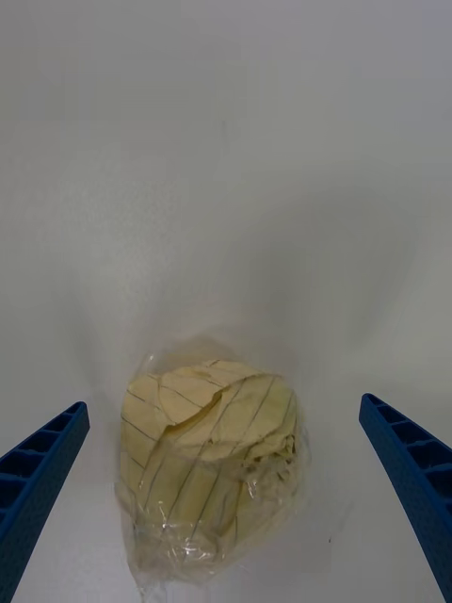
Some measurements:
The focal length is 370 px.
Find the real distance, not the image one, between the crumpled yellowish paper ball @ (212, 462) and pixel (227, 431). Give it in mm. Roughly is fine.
around 9 millimeters
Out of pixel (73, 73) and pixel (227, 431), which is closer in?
pixel (227, 431)
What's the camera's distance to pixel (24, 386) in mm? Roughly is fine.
around 147 millimeters
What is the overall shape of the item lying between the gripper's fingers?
It is a roughly rounded, irregular lump.
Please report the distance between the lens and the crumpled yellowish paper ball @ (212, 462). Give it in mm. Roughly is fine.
around 96 millimeters
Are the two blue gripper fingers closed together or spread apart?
The two blue gripper fingers are spread apart.
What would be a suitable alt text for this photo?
A crumpled, lined, pale yellow wad in clear wrapping sits on a plain pale surface between two blue gripper fingers.
